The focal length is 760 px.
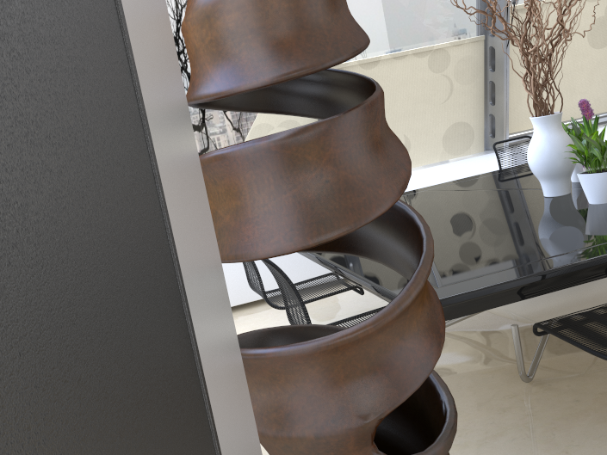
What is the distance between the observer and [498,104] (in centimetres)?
659

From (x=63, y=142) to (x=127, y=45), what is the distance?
0.67ft

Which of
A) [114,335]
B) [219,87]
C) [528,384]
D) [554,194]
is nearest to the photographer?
[114,335]

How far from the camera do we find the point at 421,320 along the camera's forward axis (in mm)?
1538

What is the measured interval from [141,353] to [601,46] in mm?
7223

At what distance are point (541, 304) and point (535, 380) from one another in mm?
577

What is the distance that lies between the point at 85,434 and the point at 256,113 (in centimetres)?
597

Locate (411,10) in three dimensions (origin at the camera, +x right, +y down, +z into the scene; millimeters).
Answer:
(880, -1766, 6258)

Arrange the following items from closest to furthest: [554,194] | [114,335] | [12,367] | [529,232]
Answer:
[12,367]
[114,335]
[529,232]
[554,194]

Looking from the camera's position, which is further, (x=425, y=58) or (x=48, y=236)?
(x=425, y=58)

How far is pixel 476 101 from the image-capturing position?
6.71 meters

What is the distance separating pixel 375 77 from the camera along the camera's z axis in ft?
20.7

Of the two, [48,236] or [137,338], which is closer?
[48,236]

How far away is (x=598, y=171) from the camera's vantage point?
12.3 feet

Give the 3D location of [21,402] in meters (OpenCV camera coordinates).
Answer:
(-0.09, 0.06, 0.24)

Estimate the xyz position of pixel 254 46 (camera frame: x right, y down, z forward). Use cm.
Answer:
(-9, -33, 140)

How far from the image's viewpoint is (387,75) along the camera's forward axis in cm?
634

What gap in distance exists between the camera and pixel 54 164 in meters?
0.32

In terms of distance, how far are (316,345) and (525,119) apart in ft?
19.6

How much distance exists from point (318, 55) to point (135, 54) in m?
0.77

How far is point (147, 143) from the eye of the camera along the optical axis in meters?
0.53

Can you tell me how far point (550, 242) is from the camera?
3.19m
